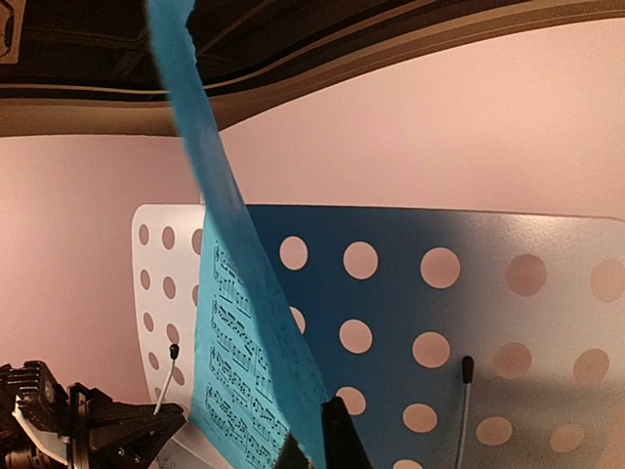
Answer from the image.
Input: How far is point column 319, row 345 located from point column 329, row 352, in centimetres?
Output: 0.7 centimetres.
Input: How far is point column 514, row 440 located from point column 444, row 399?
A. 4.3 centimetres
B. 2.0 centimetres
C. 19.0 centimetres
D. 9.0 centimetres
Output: A
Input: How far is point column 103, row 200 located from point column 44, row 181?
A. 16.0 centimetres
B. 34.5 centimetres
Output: A
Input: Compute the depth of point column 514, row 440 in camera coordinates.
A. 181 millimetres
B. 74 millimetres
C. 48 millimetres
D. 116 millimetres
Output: D
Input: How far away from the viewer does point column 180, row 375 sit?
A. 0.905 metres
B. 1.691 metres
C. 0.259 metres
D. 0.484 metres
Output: C
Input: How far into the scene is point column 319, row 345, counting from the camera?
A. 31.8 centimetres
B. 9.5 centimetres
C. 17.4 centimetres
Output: C
